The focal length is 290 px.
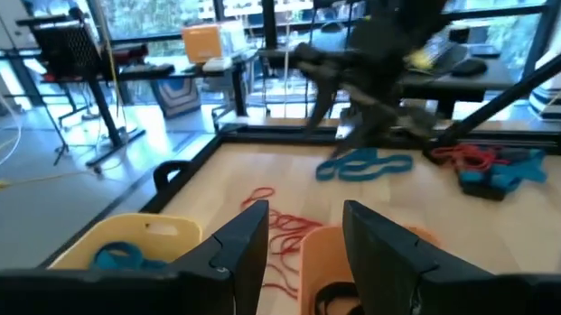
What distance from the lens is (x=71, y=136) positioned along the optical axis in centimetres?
320.5

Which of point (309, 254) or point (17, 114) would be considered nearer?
point (309, 254)

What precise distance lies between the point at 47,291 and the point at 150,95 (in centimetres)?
392.8

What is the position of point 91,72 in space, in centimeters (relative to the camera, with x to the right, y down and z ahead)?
(-133.5, -60.0, 206.4)

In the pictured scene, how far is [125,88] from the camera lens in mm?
3523

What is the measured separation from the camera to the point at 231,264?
0.197 feet

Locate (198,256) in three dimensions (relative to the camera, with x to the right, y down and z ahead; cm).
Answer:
(-1.8, 2.2, 6.3)

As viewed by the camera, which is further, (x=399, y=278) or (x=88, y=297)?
(x=399, y=278)

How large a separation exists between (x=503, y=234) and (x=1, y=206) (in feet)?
9.60

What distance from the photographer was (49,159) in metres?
2.77

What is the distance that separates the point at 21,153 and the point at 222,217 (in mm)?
3493

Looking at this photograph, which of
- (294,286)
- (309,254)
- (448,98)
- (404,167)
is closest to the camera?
(309,254)

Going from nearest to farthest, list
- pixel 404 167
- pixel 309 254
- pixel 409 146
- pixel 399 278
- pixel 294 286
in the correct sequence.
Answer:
pixel 399 278 → pixel 309 254 → pixel 294 286 → pixel 404 167 → pixel 409 146

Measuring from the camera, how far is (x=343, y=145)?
0.32 m

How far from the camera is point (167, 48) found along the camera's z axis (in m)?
3.42

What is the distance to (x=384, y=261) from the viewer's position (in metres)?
0.07

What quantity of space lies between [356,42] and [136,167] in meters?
2.58

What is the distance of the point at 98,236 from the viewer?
0.35 meters

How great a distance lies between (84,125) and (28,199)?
152.9cm

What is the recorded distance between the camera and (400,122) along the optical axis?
12.42 inches

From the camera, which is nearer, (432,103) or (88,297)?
(88,297)

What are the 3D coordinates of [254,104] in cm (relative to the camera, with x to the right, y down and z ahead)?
(-26.4, -53.6, 296.3)

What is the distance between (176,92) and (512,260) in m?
3.47
